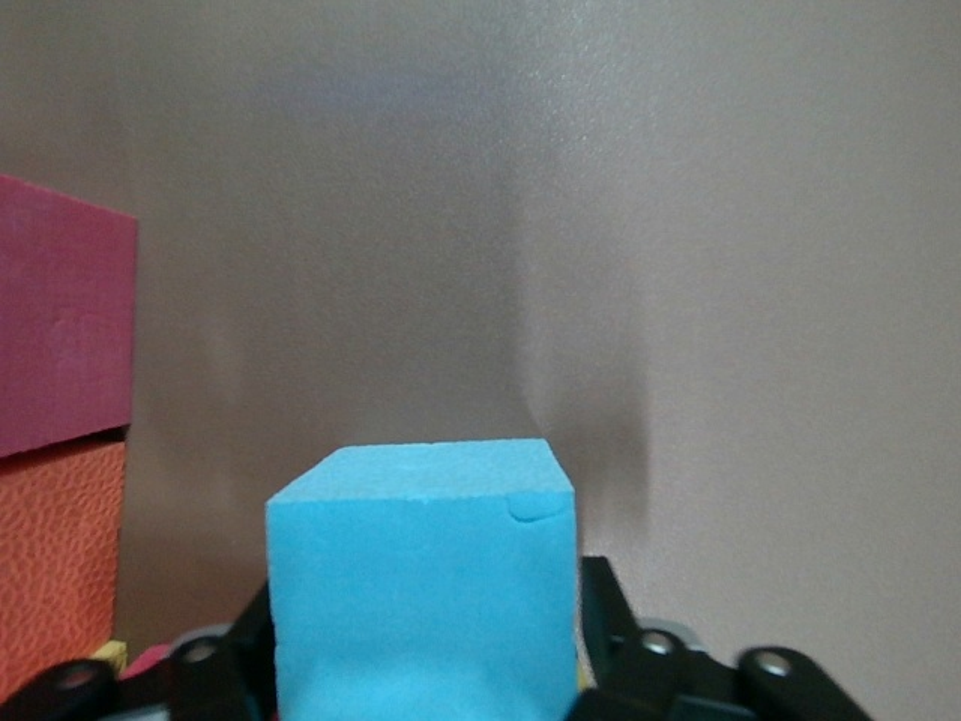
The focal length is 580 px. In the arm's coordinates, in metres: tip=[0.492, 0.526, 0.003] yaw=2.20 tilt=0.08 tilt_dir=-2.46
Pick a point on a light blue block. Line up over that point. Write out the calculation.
Light blue block: pixel (422, 556)
Spot straight below the gripper: (445, 574)
Error right in the picture ≈ 0.000 m
Error up in the picture ≈ 0.027 m
Picture right, in the arm's axes = (cos(yaw), sin(yaw)) = (cos(2.20), sin(2.20)) = (-0.589, 0.808)
Picture up, in the arm's axes = (-sin(yaw), cos(yaw)) = (-0.808, -0.589)
Move = error right · picture right + error up · picture up = 0.000 · (-0.589, 0.808) + 0.027 · (-0.808, -0.589) = (-0.022, -0.016) m
Target = tip + move = (0.492, 0.526) + (-0.022, -0.016) = (0.470, 0.510) m
Distance to move = √((-0.022)² + (-0.016)²) = 0.027 m
Lined up to begin with (within 0.02 m)? 0.027 ≥ 0.02, so no
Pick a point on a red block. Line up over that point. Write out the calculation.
Red block: pixel (68, 251)
Spot straight below the gripper: (445, 574)
Error right in the picture ≈ -0.088 m
Error up in the picture ≈ 0.089 m
Picture right, in the arm's axes = (cos(yaw), sin(yaw)) = (cos(2.20), sin(2.20)) = (-0.589, 0.808)
Picture up, in the arm's axes = (-sin(yaw), cos(yaw)) = (-0.808, -0.589)
Move = error right · picture right + error up · picture up = -0.088 · (-0.589, 0.808) + 0.089 · (-0.808, -0.589) = (-0.020, -0.124) m
Target = tip + move = (0.492, 0.526) + (-0.020, -0.124) = (0.472, 0.402) m
Distance to move = √((-0.020)² + (-0.124)²) = 0.126 m
Lined up to begin with (within 0.02 m)? 0.126 ≥ 0.02, so no
